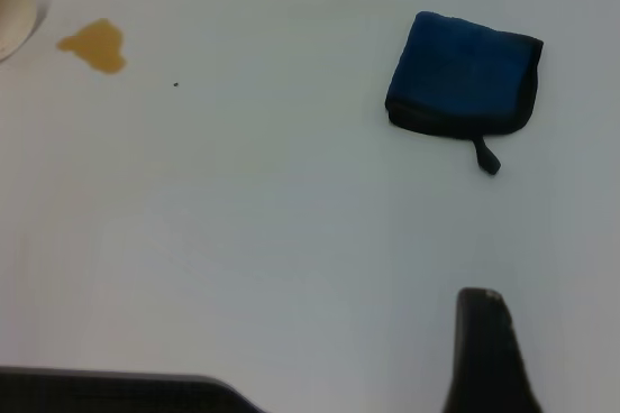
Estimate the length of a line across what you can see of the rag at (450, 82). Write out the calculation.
Actual span ≈ 11.7 cm
Endpoints: (398, 63), (532, 113)
Span in the image = sqrt((532 - 398)^2 + (113 - 63)^2) = 143 px
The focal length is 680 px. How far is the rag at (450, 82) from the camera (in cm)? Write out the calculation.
Distance = focal length * actual span / span in the image = 680 * 11.7 / 143 = 55.6 cm
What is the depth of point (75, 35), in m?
0.613
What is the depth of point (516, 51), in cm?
58.2
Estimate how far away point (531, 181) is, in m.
0.536
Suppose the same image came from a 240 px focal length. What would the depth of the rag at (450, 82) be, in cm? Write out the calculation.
Distance = focal length * actual span / span in the image = 240 * 11.7 / 143 = 19.6 cm
